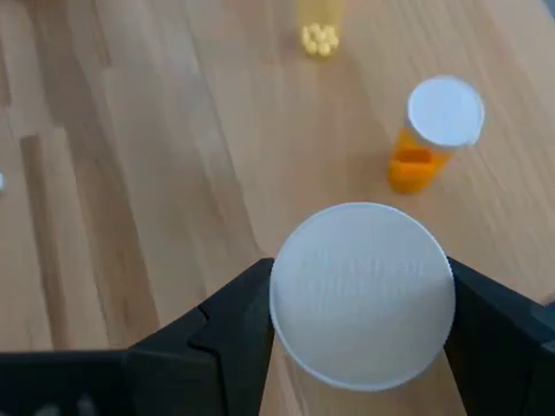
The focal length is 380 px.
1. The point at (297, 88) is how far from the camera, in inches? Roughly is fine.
It's 8 in away.
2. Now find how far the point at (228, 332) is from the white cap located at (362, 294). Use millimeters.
My estimate is 35 mm.
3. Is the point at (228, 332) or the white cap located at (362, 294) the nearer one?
Should be the point at (228, 332).
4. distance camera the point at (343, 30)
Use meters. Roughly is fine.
Maybe 0.20 m.
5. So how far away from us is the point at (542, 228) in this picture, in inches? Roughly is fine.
About 6 in from the camera.
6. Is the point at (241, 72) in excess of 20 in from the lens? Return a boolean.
False
